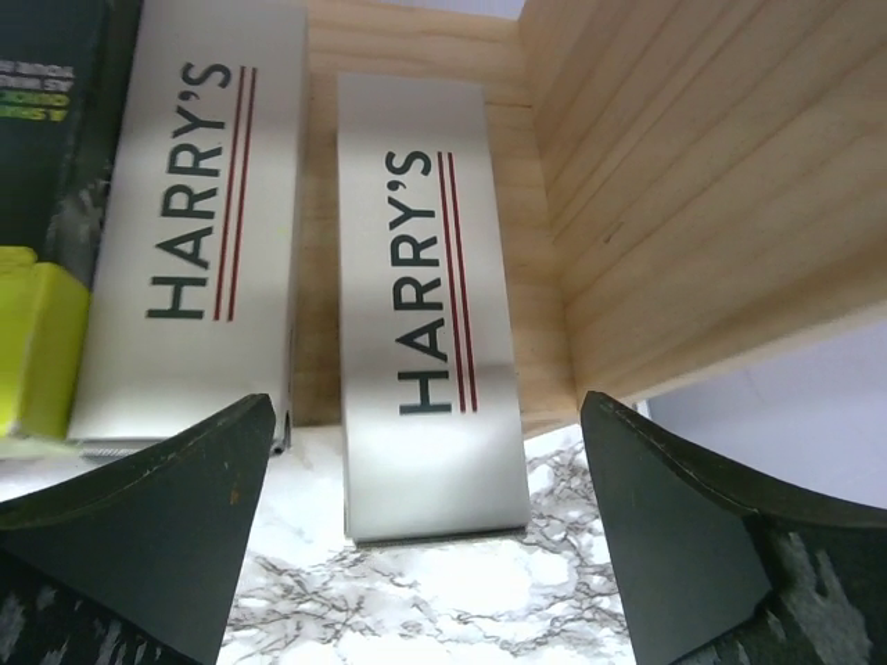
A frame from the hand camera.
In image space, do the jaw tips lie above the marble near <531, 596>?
Yes.

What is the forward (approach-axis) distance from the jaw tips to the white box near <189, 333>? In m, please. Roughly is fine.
That'd be 0.02 m.

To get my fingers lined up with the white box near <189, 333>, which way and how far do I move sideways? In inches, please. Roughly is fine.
Roughly 3 in to the left for the white box near <189, 333>.

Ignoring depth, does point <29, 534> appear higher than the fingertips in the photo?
No.

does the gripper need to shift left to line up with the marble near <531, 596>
no

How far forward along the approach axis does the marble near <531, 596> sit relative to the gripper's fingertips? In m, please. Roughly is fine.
That'd be 0.03 m.

